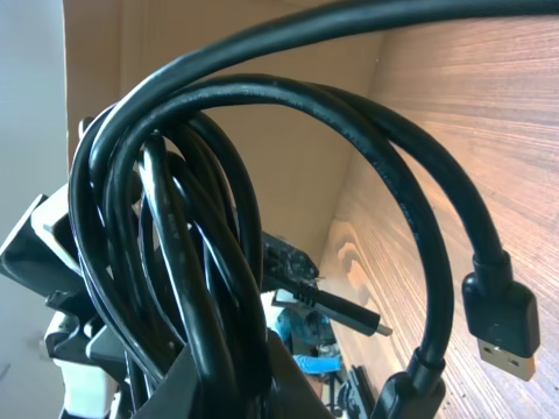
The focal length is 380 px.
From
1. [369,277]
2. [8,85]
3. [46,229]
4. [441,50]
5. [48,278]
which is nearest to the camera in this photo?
[46,229]

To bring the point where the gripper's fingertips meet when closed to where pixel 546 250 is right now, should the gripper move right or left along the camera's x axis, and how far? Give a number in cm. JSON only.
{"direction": "right", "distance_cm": 26.6}

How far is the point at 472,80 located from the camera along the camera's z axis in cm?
54.5

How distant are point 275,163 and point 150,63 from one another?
392 millimetres

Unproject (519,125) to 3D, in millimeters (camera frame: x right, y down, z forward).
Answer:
(266, -94, 449)

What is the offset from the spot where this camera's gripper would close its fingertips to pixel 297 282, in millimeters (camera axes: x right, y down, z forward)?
(20, 5, 115)

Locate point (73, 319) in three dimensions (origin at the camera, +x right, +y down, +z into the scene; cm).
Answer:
(-16.6, 8.9, 28.8)

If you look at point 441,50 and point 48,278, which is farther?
point 441,50

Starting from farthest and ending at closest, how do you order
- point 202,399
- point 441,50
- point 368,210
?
point 368,210, point 441,50, point 202,399

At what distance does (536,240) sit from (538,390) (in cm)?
14.1

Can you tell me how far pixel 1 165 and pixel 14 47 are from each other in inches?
28.31

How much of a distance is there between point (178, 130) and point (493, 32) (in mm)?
560

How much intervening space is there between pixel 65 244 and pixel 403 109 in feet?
2.25

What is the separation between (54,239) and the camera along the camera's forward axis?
0.18 m

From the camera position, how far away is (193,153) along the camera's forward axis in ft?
0.32

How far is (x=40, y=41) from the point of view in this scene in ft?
6.52

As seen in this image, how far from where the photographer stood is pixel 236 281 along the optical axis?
90mm

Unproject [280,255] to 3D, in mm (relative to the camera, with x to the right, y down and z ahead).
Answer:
(0, 25, 205)

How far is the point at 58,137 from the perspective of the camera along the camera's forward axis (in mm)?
2173

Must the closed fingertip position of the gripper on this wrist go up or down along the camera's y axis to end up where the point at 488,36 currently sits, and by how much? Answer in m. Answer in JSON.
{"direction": "up", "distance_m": 0.262}

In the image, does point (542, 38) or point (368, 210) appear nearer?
point (542, 38)

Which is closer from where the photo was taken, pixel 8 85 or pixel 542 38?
pixel 542 38

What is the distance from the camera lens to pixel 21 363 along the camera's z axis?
2.64 m

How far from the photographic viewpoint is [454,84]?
1.917 feet

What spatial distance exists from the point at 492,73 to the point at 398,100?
10.25 inches

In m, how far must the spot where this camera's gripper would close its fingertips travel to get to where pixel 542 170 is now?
0.42

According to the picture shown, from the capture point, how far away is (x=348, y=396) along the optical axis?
71.6cm
